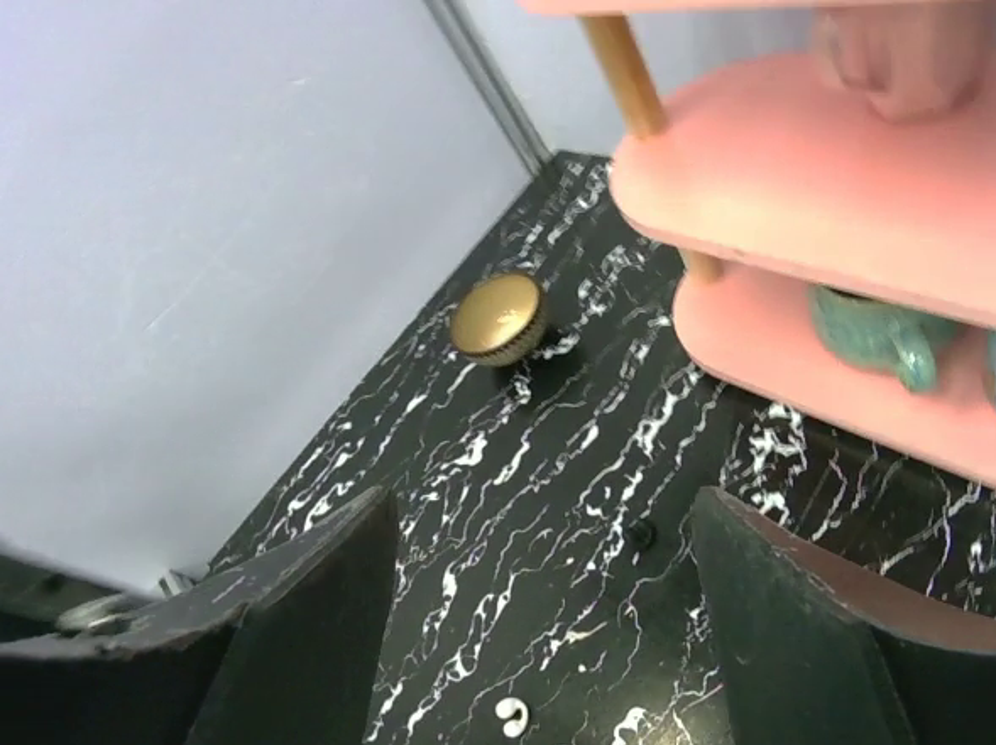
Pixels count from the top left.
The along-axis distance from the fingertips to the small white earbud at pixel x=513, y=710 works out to 7.4 cm.
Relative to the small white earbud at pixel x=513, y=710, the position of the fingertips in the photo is higher.
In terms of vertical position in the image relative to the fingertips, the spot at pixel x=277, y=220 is further up.
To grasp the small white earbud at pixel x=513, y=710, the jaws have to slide left.
